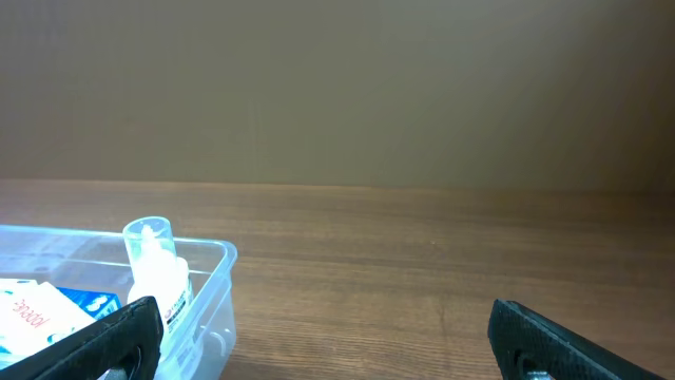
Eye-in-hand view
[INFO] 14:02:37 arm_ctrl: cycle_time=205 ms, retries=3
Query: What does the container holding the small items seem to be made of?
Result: It seems to be made of clear plastic.
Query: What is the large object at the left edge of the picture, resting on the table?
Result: A clear open bin
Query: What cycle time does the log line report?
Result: 205 ms
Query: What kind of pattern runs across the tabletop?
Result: Wood grain
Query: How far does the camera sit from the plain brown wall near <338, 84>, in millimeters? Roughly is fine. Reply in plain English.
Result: 568 mm, roughly.
